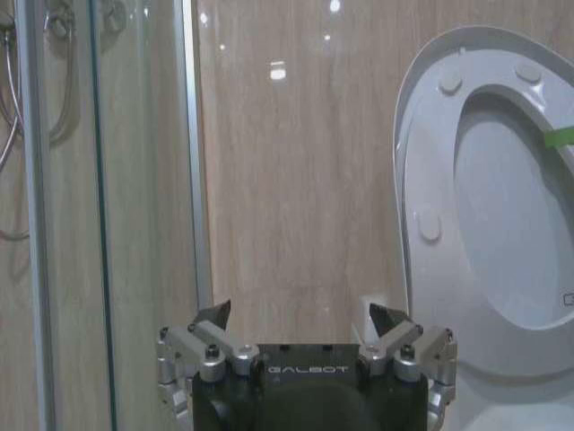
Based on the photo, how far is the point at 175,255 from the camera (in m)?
0.77

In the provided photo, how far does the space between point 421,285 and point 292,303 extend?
410 millimetres

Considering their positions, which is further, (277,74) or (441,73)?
(277,74)

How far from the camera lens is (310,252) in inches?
30.57

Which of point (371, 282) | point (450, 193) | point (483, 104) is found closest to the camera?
point (450, 193)

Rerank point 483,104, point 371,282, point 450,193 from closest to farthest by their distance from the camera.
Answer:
1. point 450,193
2. point 483,104
3. point 371,282

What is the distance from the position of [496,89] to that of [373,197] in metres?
0.33

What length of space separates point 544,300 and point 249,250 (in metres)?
0.61

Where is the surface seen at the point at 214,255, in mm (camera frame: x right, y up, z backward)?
(-201, -76, -777)

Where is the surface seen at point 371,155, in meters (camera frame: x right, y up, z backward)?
(0.220, 0.124, -0.778)

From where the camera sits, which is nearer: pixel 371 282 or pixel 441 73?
pixel 441 73

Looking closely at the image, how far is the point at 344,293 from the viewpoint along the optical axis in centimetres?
77.1

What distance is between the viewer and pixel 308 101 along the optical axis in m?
0.78

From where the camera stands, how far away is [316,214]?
778mm

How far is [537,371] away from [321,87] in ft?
2.08

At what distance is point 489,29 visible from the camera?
0.52 m

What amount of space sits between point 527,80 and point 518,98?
0.03 metres

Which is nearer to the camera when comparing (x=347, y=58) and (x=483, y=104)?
(x=483, y=104)

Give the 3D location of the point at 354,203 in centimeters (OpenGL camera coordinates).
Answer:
(17.4, 2.8, -77.8)

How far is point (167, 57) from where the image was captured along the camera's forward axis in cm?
77.0

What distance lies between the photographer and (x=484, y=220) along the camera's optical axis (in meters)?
0.51

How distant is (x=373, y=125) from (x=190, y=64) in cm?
50.7

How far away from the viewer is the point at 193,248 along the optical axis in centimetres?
77.0
